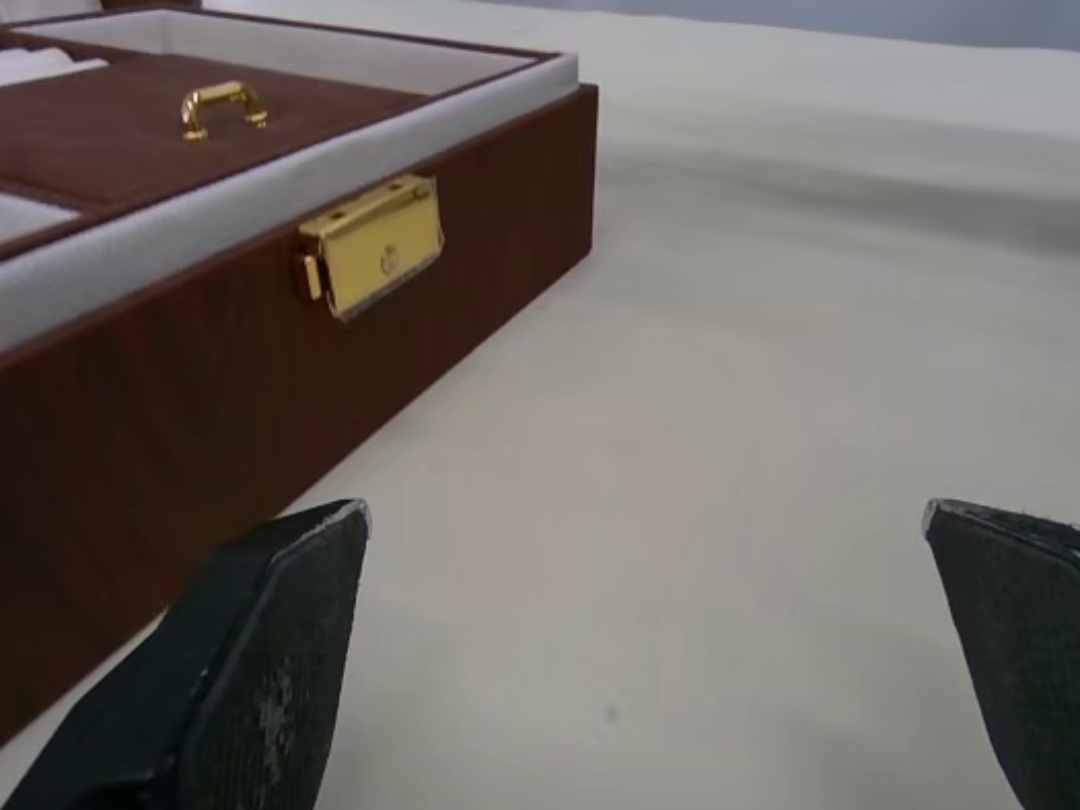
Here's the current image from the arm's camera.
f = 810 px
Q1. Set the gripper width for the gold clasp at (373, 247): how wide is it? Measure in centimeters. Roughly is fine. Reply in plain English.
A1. The physical width of the gold clasp at (373, 247) comes out to 2 cm.

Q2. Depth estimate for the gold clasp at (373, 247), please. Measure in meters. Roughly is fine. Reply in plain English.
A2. The gold clasp at (373, 247) has a depth from the camera of 0.15 m.

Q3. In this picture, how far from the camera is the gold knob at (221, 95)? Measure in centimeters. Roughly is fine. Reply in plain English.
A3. The depth of the gold knob at (221, 95) is 15 cm.

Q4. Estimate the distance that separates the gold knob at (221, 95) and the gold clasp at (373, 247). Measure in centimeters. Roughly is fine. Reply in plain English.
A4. Taking depth into account, the gold knob at (221, 95) and the gold clasp at (373, 247) are 4 cm apart.

